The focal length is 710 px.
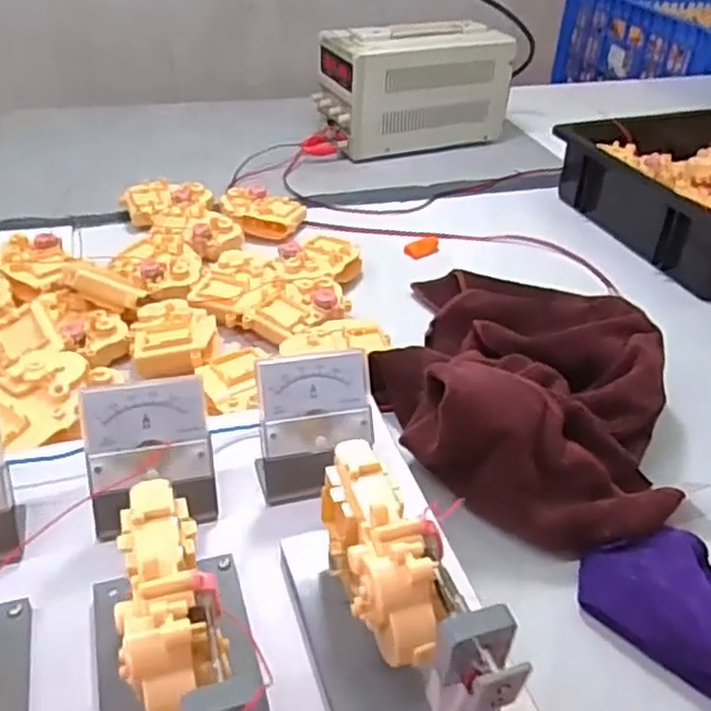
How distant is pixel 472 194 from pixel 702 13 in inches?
61.07

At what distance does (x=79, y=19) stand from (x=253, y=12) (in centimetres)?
55.0

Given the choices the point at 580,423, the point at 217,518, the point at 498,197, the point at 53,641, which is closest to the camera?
the point at 53,641

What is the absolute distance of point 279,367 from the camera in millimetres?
392

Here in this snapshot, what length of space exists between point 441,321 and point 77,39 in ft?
6.712

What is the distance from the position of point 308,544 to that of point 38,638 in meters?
0.137

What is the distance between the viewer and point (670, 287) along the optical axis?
77.9 centimetres

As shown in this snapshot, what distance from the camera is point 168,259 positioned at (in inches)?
26.90

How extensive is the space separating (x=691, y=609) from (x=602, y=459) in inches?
4.75

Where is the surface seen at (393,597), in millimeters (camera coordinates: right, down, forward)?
(15, 96, 279)

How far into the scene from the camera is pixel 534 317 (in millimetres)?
651

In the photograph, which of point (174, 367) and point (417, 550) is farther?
point (174, 367)

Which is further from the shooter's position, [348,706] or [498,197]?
[498,197]

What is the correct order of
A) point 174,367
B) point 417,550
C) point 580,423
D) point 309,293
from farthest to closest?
point 309,293 > point 174,367 > point 580,423 > point 417,550

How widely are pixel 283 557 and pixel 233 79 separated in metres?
2.347

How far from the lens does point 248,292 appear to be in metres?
0.652

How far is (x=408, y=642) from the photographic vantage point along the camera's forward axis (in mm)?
283

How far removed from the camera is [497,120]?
1057mm

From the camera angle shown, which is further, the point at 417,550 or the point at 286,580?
the point at 286,580

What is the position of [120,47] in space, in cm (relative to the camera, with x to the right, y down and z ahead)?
(-75.3, -98.8, 226.6)

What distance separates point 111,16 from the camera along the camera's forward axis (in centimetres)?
221.3

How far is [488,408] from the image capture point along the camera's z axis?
44.6 centimetres

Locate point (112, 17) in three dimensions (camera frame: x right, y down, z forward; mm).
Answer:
(-761, -1060, 2215)
